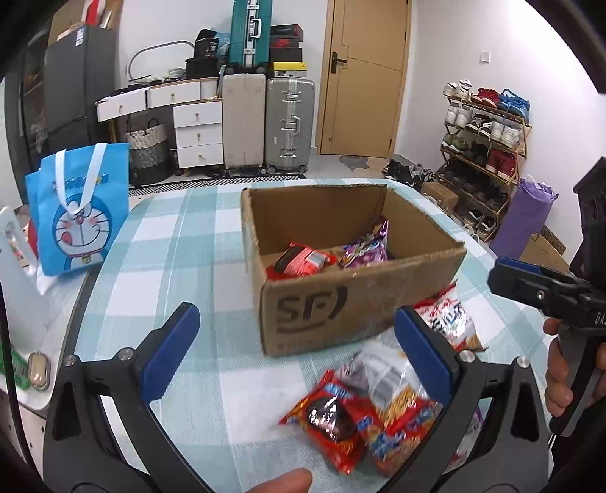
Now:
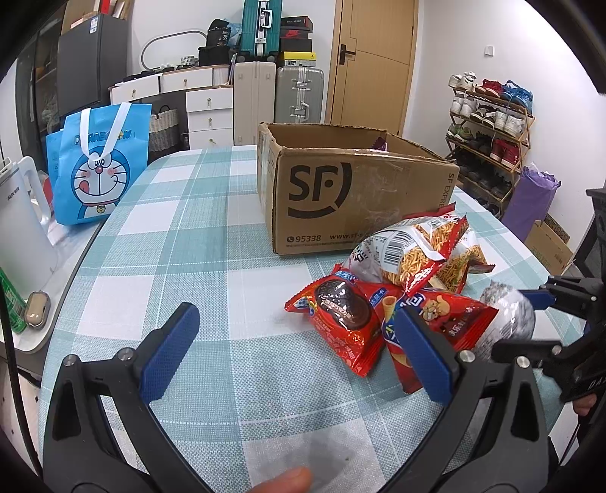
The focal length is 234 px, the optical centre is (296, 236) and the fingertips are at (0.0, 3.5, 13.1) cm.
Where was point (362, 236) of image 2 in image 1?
[357, 335]
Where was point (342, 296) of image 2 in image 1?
[331, 413]
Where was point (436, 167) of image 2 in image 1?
[443, 262]
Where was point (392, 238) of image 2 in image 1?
[383, 376]
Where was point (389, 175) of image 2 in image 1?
[389, 284]
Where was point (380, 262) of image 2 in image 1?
[369, 394]
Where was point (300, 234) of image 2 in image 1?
[290, 341]
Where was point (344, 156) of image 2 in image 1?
[340, 281]
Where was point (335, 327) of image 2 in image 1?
[324, 441]
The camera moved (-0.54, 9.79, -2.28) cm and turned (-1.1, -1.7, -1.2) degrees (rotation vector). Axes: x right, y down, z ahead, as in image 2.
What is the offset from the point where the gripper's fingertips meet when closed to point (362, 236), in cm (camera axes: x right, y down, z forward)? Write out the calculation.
Match in image 1: (357, 335)
Lens distortion: too large to triangulate
Depth by eye ≈ 25.0 cm
Right of the camera ≈ 7.3 cm
Down from the camera ≈ 0.0 cm
Offset = (right, down, depth) − fingertips = (7.3, 0.0, 25.0) − (0.0, 3.5, 13.1) = (7.3, -3.5, 11.9) cm
If I closed now, would that point be between the fingertips? no
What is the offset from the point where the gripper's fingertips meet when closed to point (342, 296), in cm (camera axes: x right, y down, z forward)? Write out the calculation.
Match in image 1: (331, 413)
Lens distortion: too large to triangulate
Depth by eye ≈ 17.0 cm
Right of the camera ≈ 3.5 cm
Down from the camera ≈ 4.5 cm
Offset = (right, down, depth) − fingertips = (3.5, 4.5, 17.0) − (0.0, 3.5, 13.1) = (3.5, 1.0, 3.9) cm
If I closed now, would that point be between the fingertips? no
